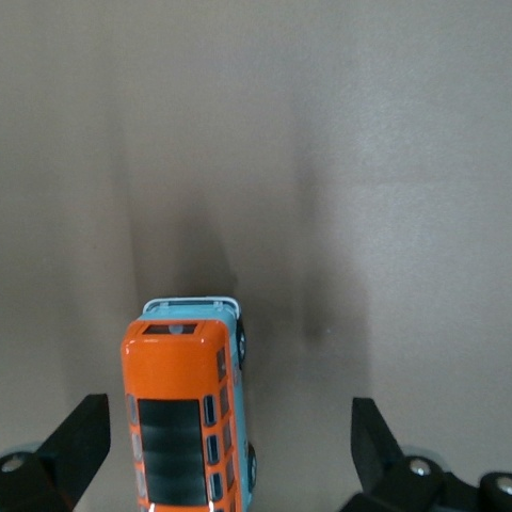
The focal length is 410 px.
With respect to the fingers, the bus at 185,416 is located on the left.
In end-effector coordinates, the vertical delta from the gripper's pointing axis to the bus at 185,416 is 0.3 cm down.
